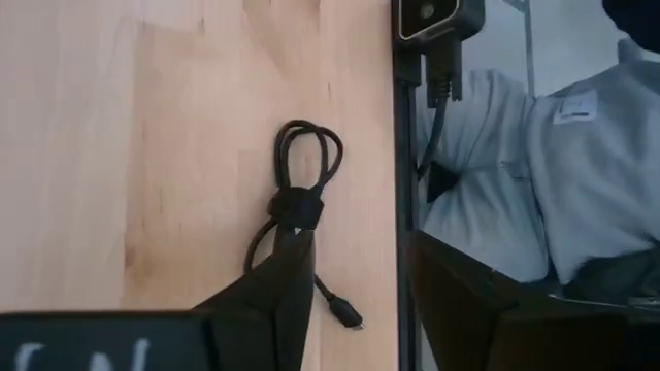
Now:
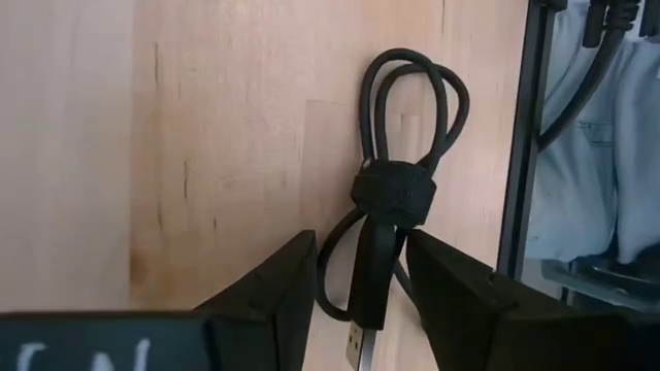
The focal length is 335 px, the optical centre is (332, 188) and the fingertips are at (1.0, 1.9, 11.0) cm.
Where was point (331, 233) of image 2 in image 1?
[256, 234]
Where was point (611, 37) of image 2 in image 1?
[440, 102]
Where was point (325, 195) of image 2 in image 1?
[252, 210]
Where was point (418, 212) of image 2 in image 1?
[310, 221]
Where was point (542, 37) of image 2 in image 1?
[408, 102]
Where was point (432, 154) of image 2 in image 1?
[319, 183]
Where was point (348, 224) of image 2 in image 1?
[267, 228]
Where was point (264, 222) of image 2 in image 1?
[213, 226]
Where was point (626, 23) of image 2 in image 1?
[445, 93]
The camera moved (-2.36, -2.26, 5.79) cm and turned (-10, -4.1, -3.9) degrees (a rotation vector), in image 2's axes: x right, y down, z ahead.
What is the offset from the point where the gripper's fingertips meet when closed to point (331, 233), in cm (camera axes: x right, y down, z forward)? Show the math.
Same point in image 1: (256, 234)
Lens distortion: small
Corrected for the turn = (256, 234) rotated by (10, 4.1, 3.9) degrees = (280, 171)
Shift in y = 171 - 233 = -62 px
Pixels from centre = 171 - 188 = -17 px
Depth = (focal length * move down - pixels from centre * move ahead) / shift = (335 * (-2.26) - (-17) * 5.79) / (-62) = (-757.1 - (-98.43)) / (-62) = -658.67 / (-62) = 10.6 cm
Right of the camera = (x - centre x) * depth / focal length = (331 - 332) * 10.6 / 335 = 0.0 cm
Down from the camera = (y - centre y) * depth / focal length = (233 - 188) * 10.6 / 335 = 1.4 cm
Offset = (right, down, depth) - fingertips = (0.0, 1.4, 10.6) - (1.0, 1.9, 11.0) = (-1.0, -0.5, -0.4) cm
If I closed now, would that point be between the fingertips? yes
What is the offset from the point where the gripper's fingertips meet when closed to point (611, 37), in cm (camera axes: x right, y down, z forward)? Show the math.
Same point in image 1: (440, 102)
Lens distortion: small
Corrected for the turn = (440, 102) rotated by (10, 4.1, 3.9) degrees = (483, 42)
Shift in x = 483 - 611 = -128 px
Pixels from centre = 483 - 332 = 151 px
Depth = (focal length * move right - pixels from centre * move ahead) / shift = (335 * (-2.36) - 151 * 5.79) / (-128) = (-790.6 - 874.29) / (-128) = -1664.89 / (-128) = 13.0 cm
Right of the camera: about 11.0 cm
Down from the camera: about -5.9 cm
Offset = (right, down, depth) - fingertips = (11.0, -5.9, 13.0) - (1.0, 1.9, 11.0) = (10.0, -7.8, 2.0) cm
If I closed now, would that point be between the fingertips? no
